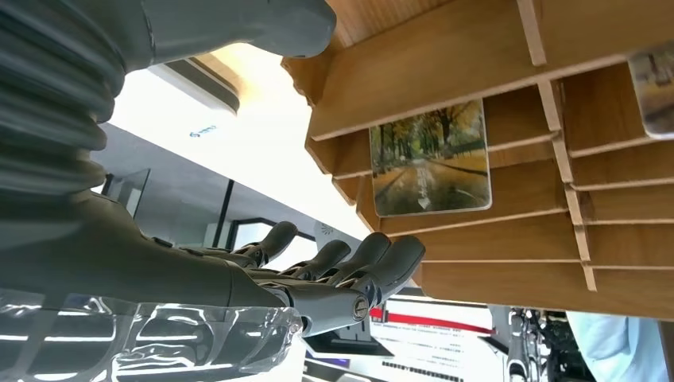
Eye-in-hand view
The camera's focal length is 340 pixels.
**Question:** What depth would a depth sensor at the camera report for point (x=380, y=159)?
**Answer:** It's 0.154 m away.

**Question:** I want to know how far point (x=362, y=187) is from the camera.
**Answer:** 0.190 m.

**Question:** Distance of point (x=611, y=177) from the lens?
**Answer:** It's roughly 0.118 m from the lens.

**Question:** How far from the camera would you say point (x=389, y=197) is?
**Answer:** Its depth is about 0.151 m.

